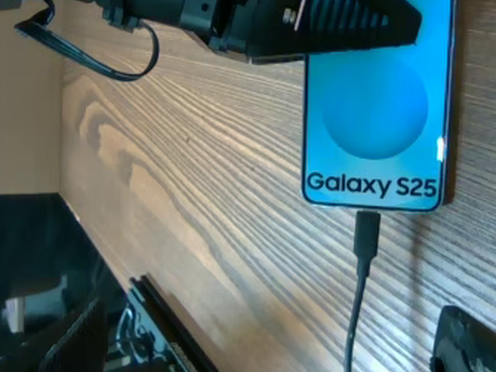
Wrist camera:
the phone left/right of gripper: Right
